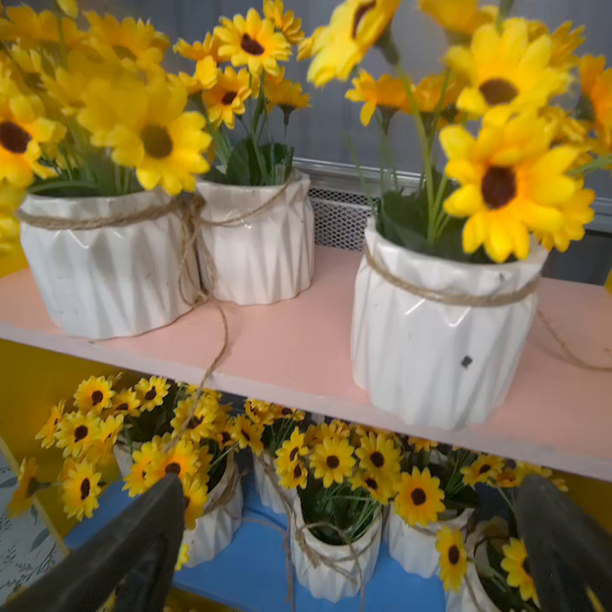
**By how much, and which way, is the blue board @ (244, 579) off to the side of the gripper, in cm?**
Left: 11.3 cm

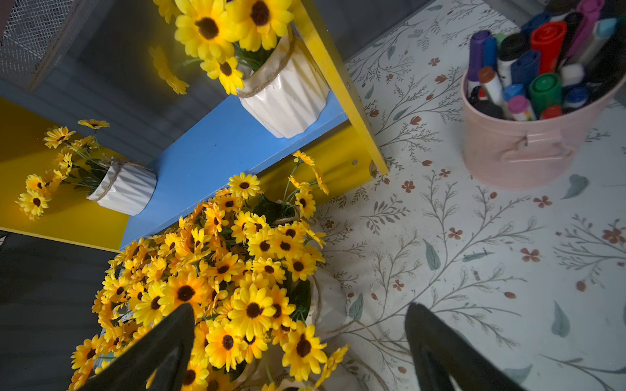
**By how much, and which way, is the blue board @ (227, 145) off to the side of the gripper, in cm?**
Left: 12.5 cm

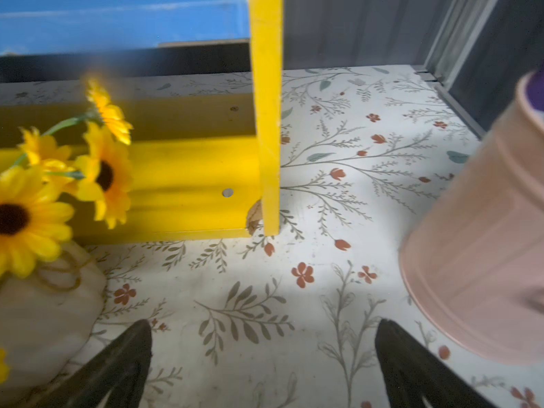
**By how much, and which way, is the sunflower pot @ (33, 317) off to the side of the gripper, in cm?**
Left: 11.3 cm

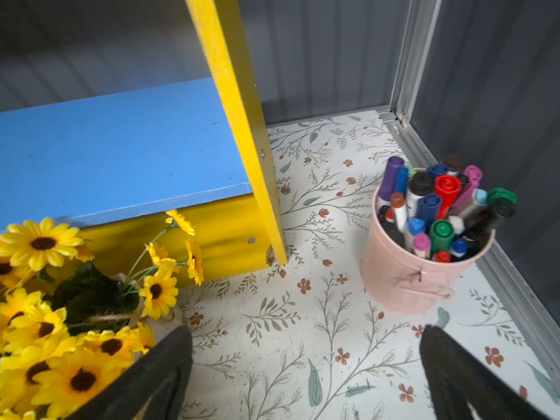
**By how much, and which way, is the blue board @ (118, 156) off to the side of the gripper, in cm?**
Left: 18.3 cm

